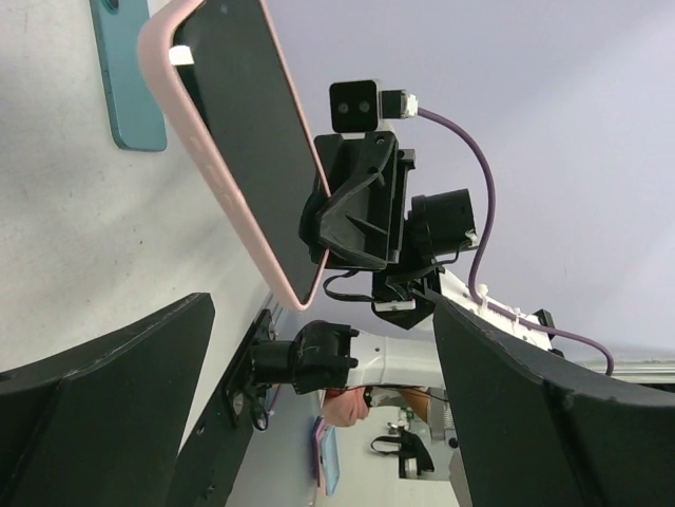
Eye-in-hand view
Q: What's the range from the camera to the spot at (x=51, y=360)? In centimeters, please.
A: The spot at (x=51, y=360) sits about 8.7 cm away.
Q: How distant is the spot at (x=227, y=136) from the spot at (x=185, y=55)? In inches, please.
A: About 1.2 in apart.
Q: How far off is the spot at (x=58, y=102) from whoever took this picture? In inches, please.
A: It's 11.1 in away.
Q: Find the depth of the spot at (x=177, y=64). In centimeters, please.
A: Depth: 12.8 cm.
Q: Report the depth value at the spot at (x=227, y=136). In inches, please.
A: I'd say 6.0 in.
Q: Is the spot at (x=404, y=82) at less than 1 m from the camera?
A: yes
